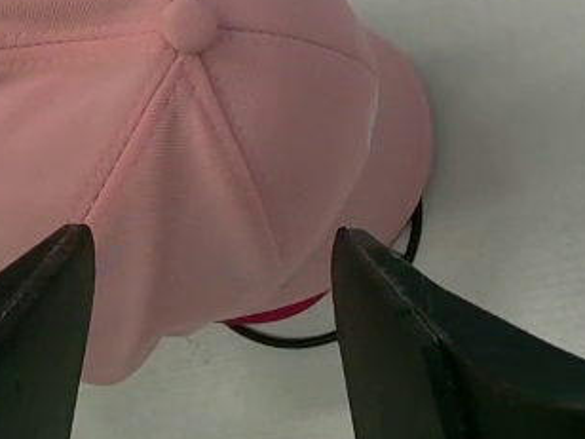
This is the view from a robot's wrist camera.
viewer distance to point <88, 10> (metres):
0.19
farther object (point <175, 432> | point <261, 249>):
point <175, 432>
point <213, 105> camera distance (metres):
0.20
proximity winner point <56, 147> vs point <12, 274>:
point <12, 274>
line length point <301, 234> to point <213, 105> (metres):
0.06
